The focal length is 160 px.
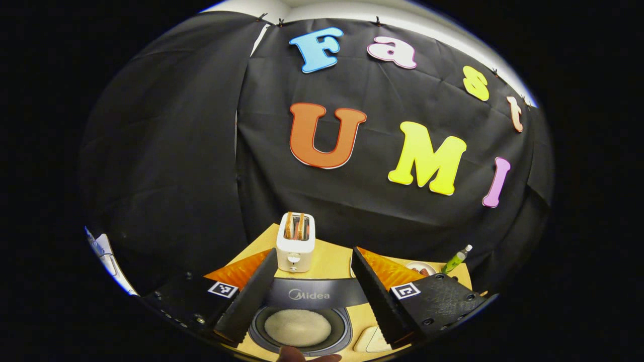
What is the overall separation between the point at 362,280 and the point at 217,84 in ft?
2.666

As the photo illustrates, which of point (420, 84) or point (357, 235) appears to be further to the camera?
point (357, 235)

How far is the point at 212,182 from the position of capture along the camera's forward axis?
0.619m

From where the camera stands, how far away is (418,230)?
0.614 metres

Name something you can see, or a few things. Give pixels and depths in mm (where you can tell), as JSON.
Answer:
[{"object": "open rice cooker", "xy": [301, 327]}, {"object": "toaster", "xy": [295, 241], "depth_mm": 442}]

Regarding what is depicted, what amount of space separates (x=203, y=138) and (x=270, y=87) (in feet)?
1.272

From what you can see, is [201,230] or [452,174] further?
[201,230]

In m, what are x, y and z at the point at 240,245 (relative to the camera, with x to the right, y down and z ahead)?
(-0.508, 0.448, 0.853)

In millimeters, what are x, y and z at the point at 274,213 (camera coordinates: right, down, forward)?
(-235, 179, 788)

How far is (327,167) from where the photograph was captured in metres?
0.654

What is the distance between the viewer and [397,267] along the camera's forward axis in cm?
9.6

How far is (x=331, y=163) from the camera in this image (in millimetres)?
645

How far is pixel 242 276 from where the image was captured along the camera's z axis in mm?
85

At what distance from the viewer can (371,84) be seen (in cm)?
50.5

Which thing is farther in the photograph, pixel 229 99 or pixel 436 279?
pixel 229 99

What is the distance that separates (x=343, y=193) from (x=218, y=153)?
23.27 inches

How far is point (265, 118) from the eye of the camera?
0.625 metres

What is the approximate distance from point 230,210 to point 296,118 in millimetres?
614
